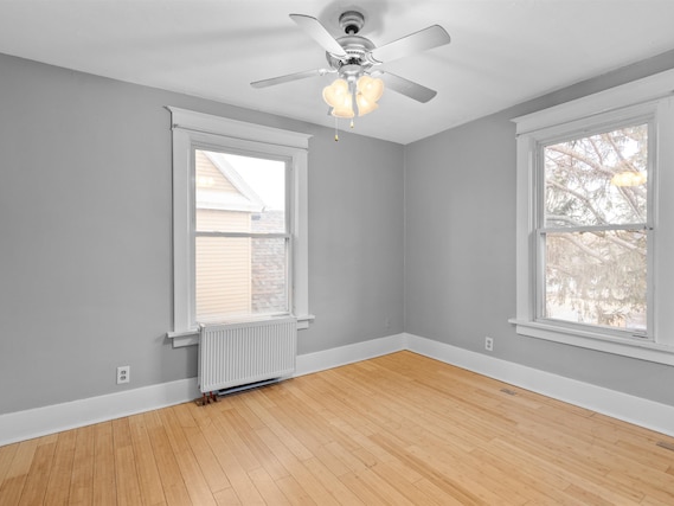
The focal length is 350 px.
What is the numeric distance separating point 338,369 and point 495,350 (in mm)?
1641

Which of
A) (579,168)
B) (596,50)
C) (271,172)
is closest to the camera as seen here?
(596,50)

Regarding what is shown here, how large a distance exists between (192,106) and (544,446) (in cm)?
375

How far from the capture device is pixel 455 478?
6.51 ft

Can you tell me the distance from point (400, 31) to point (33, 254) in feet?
9.48

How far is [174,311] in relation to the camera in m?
3.00

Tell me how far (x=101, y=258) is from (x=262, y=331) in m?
1.42

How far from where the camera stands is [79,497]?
189 centimetres

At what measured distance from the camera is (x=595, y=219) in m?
2.79

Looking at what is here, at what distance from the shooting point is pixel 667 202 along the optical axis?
92.6 inches

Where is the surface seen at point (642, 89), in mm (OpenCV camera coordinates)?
(2180, -1165, 2447)

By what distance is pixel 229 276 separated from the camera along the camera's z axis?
3.32 metres

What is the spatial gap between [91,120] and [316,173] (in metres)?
1.98

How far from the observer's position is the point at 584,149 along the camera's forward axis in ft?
9.39

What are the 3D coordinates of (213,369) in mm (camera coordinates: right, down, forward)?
(-1056, 998, 3037)

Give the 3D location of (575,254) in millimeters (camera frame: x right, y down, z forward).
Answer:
(2042, 10, 2954)

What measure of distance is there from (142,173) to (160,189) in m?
0.17

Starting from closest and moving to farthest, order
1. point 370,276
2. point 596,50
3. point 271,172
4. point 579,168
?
point 596,50 → point 579,168 → point 271,172 → point 370,276

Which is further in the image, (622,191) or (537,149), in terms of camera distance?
(537,149)

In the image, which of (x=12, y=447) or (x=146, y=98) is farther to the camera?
(x=146, y=98)

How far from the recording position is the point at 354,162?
407 cm

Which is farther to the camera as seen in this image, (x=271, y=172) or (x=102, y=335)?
(x=271, y=172)

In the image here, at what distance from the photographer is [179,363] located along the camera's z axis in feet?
9.99
